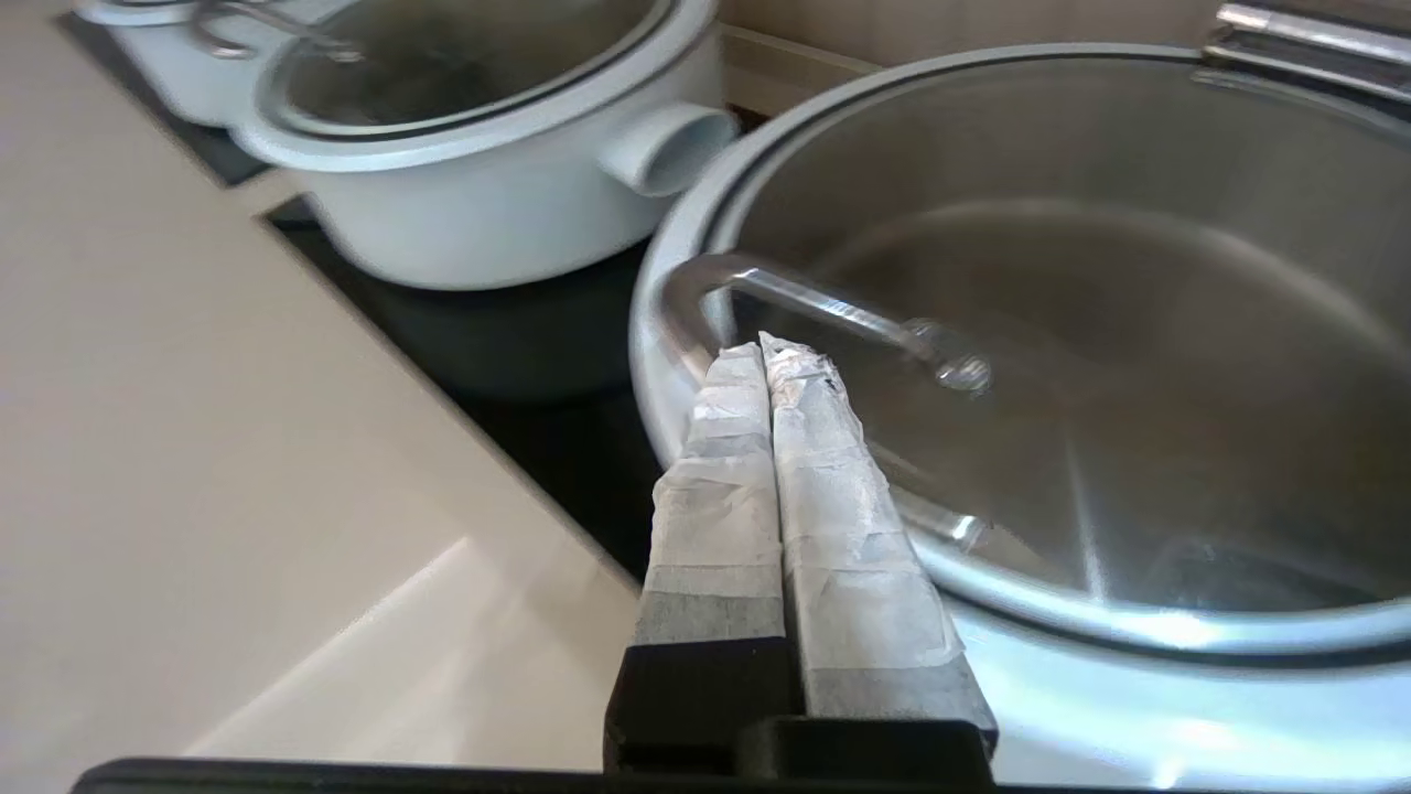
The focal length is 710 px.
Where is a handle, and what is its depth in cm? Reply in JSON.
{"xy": [668, 145], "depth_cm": 41.2}
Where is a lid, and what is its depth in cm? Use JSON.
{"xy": [463, 58], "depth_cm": 57.2}
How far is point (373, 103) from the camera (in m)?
0.496
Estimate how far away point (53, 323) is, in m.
0.540
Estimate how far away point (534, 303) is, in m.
0.470
